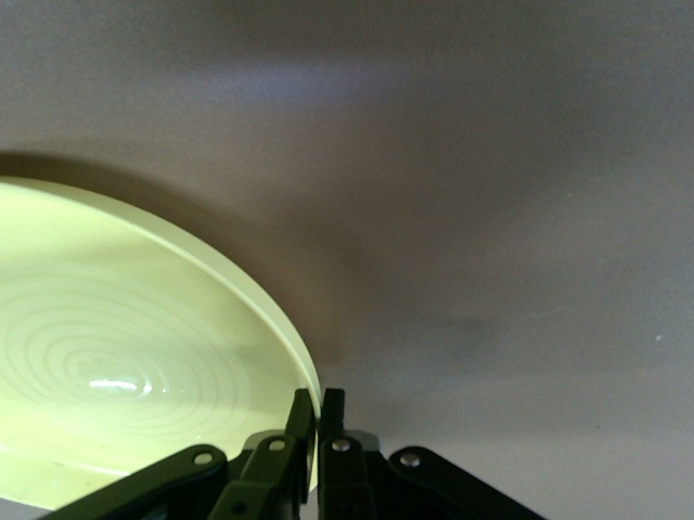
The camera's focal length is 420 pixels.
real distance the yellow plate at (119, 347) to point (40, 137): 78 mm
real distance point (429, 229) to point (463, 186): 15 mm
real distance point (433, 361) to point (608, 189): 80 mm
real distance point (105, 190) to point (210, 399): 92 mm
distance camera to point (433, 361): 153 mm
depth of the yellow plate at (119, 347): 153 mm
